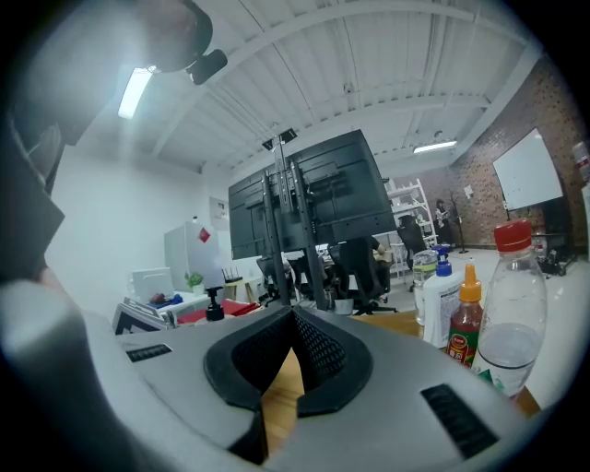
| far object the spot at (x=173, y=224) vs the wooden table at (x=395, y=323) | The spot at (x=173, y=224) |
